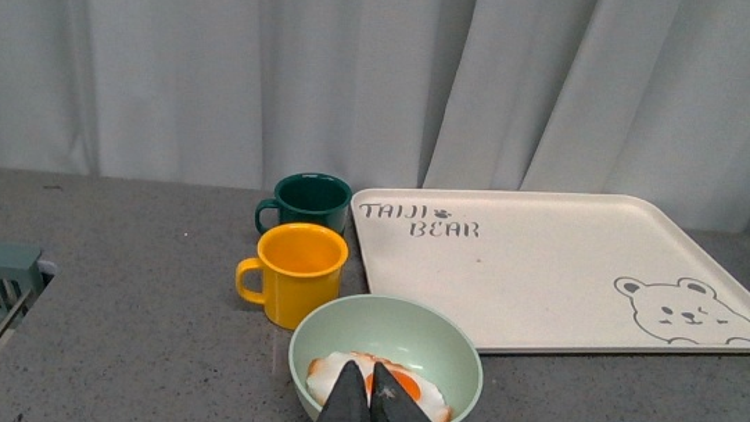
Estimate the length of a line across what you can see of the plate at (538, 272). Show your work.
True size: about 38.1 cm
Edge pixels: (365, 269), (731, 276)
Size in the image = sqrt((731 - 365)^2 + (276 - 269)^2) = 366 px
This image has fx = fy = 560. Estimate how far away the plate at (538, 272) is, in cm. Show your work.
Depth = focal length * true size / size in the image = 560 * 38.1 / 366 = 58.3 cm
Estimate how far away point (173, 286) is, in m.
0.53
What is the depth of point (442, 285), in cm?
54.5
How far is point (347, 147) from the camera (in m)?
0.65
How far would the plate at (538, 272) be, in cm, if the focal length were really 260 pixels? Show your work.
Depth = focal length * true size / size in the image = 260 * 38.1 / 366 = 27.1 cm
